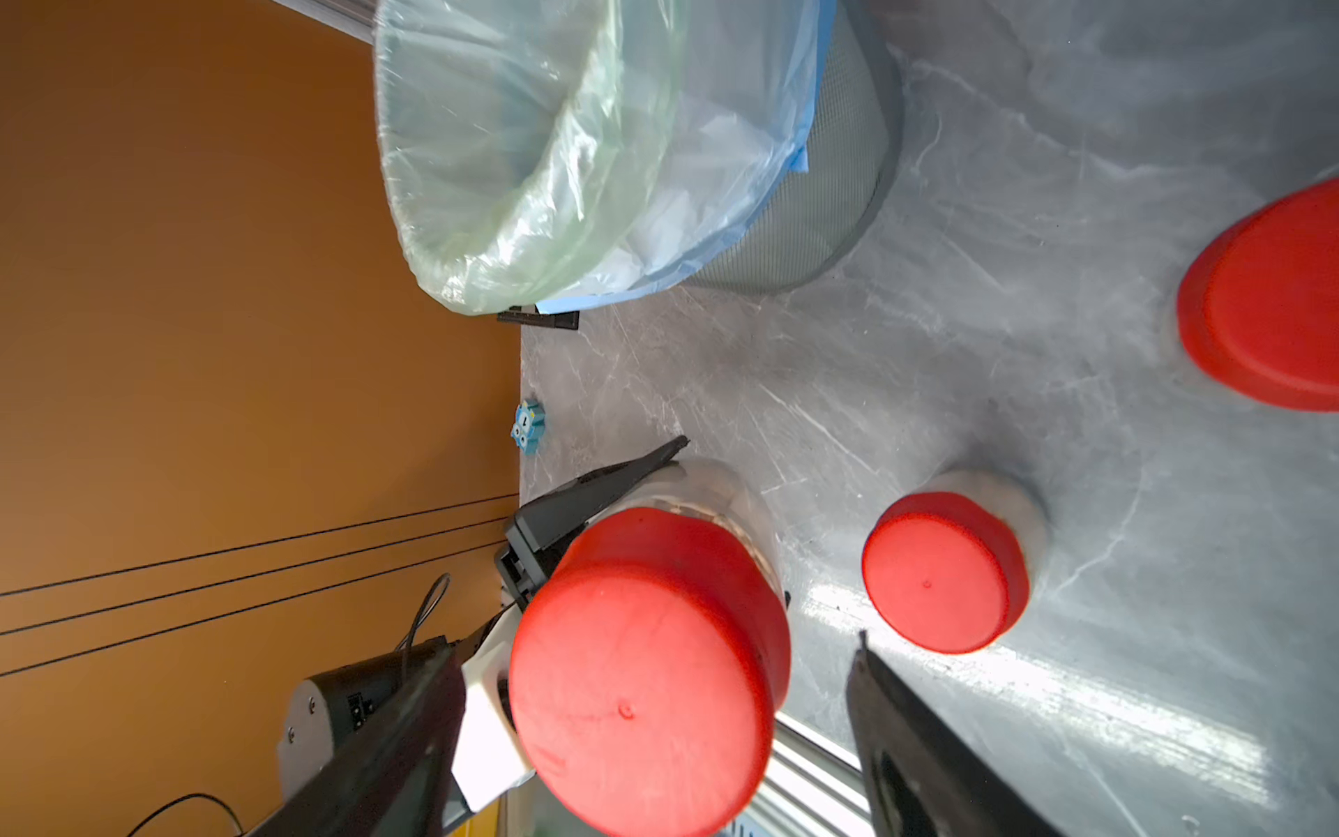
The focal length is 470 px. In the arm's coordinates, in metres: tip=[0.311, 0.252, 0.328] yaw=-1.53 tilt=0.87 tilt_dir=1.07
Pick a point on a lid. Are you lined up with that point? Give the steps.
Lid: at (638, 674)
Where the gripper would land, going straight down: (676, 665)
Error right in the image ≈ -0.007 m
Error up in the image ≈ -0.004 m
Image right, in the arm's axes = (cos(yaw), sin(yaw)) = (cos(-1.53), sin(-1.53)) = (0.041, -0.999)
Image up, in the arm's axes = (-sin(yaw), cos(yaw)) = (0.999, 0.041)
Move = error right × image right + error up × image up = -0.007 × (0.041, -0.999) + (-0.004) × (0.999, 0.041) = (-0.004, 0.007) m
Target = tip + move = (0.311, 0.252) + (-0.004, 0.007) = (0.307, 0.259) m
Distance to move = √((-0.004)² + 0.007²) = 0.008 m
Lined up (within 0.02 m)? 0.008 < 0.02, so yes
